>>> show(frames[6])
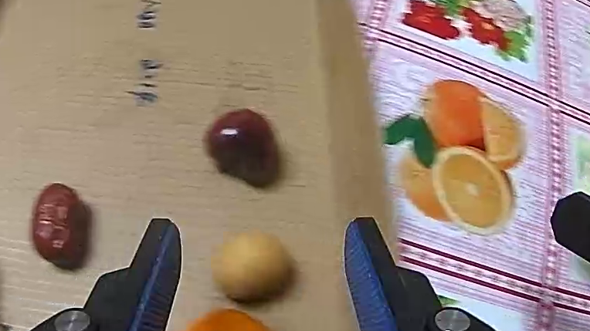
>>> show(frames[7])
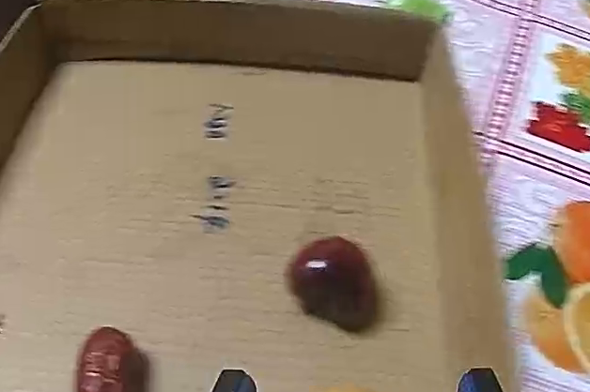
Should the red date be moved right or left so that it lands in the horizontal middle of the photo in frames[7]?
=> right
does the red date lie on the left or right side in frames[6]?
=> left
